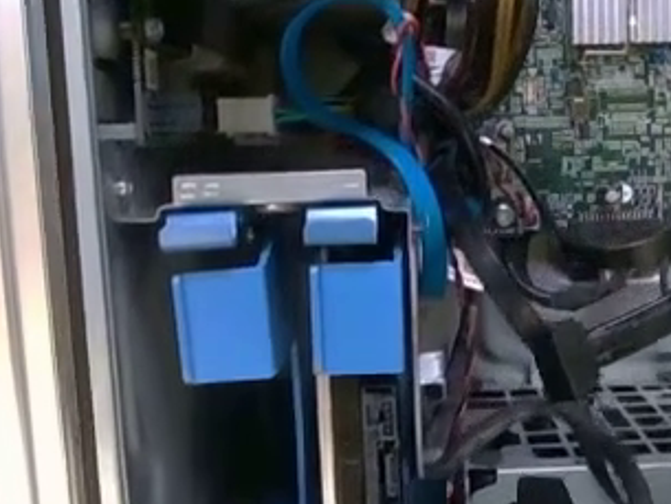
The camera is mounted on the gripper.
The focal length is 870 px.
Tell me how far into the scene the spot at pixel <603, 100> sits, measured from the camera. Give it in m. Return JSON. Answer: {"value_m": 0.319}
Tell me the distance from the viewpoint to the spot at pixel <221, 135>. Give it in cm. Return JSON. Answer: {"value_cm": 25.0}
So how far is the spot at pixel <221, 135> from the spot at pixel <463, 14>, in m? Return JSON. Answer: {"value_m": 0.097}
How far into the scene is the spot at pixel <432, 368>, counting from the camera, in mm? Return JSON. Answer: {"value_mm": 257}
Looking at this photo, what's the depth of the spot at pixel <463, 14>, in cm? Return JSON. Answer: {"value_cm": 29.0}
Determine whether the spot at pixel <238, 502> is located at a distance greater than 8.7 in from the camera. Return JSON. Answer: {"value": true}
